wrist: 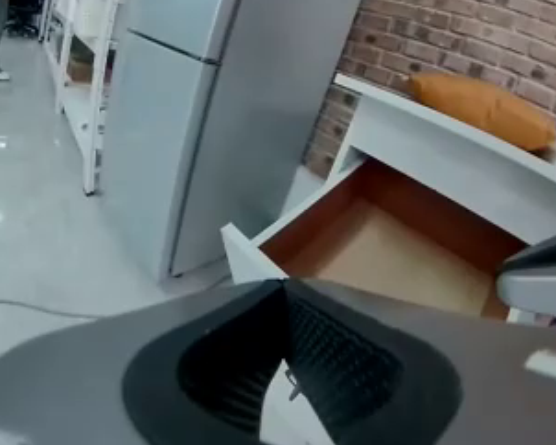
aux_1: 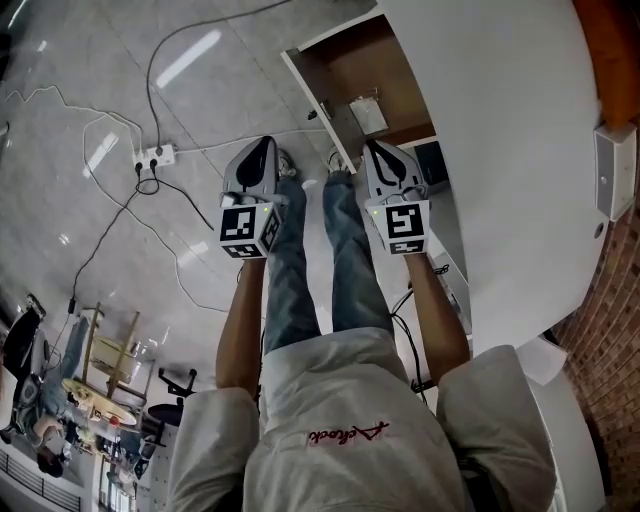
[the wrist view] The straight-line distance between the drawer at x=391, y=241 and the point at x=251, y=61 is 0.486 meters.
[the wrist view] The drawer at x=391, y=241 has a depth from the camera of 0.458 meters.
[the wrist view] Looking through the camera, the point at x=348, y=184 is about 0.436 meters away.
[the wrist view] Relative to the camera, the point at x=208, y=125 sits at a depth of 0.597 meters.
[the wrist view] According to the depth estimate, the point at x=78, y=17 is 0.693 meters from the camera.
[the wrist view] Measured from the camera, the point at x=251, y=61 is 0.559 meters away.
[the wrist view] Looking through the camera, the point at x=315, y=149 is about 1.049 meters away.
